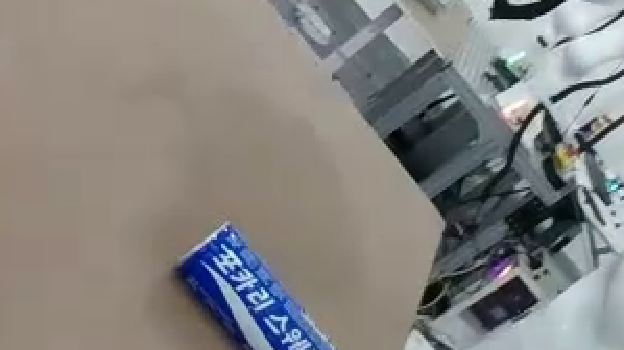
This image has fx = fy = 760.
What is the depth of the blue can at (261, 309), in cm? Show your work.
True span ≈ 5.2 cm
Edges: (230, 336), (285, 290)
Span in pixels = √((285 - 230)² + (336 - 290)²) = 72 px
Depth = focal length · true span / span in pixels = 760 · 5.2 / 72 = 54.9 cm
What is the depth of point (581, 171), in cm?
281.8
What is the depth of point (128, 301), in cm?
49.1
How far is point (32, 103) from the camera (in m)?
0.51
